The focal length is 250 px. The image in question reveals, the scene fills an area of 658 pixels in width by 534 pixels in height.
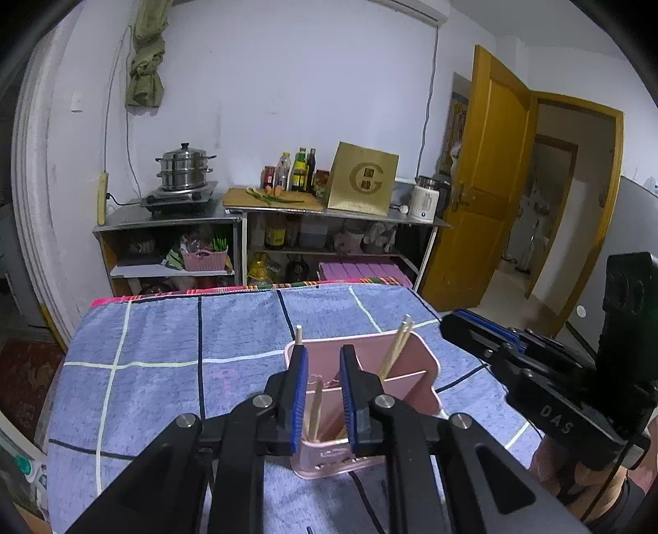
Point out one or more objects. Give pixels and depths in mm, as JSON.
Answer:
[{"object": "pink holder", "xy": [415, 362], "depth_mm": 259}]

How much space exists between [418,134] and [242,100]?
1.128 meters

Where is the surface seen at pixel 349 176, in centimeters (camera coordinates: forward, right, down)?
(103.7, 10.3, -48.8)

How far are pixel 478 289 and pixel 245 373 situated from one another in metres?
2.083

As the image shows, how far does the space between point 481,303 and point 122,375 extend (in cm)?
250.6

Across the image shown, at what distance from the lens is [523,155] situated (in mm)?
1235

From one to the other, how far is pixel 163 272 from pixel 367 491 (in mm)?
1184

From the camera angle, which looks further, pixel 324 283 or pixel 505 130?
pixel 505 130

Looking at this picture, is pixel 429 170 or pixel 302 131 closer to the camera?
pixel 302 131

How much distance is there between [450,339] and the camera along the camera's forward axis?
0.472 feet

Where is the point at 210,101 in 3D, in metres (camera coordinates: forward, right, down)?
(1.004, -0.639, -1.028)

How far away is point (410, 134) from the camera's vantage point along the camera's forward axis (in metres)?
1.381

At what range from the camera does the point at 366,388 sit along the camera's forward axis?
0.087m

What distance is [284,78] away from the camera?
1.041m

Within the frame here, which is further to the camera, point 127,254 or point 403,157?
point 403,157

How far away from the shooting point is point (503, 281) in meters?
2.610

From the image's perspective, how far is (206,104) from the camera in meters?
1.005

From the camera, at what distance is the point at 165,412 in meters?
0.255
